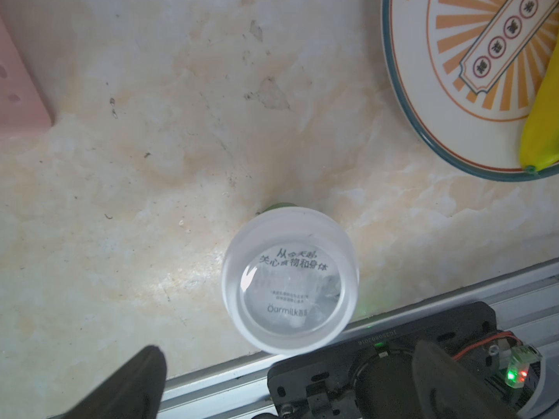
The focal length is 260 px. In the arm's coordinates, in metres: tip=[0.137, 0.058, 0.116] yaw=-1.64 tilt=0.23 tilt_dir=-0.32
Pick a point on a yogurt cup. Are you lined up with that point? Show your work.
Yogurt cup: pixel (287, 287)
Going straight down, the gripper lands at: (289, 295)
Offset right in the picture ≈ -0.001 m
Offset up in the picture ≈ 0.004 m
Picture right, in the arm's axes = (cos(yaw), sin(yaw)) = (cos(-1.64), sin(-1.64)) = (-0.069, -0.998)
Picture up, in the arm's axes = (-sin(yaw), cos(yaw)) = (0.998, -0.069)
Move = offset right × picture right + offset up × picture up = -0.001 × (-0.069, -0.998) + 0.004 × (0.998, -0.069) = (0.004, 0.001) m
Target = tip + move = (0.137, 0.058) + (0.004, 0.001) = (0.141, 0.059) m
Length of the move = √(0.004² + 0.001²) = 0.004 m
Lined up (within 0.02 m)? 0.004 < 0.02, so yes
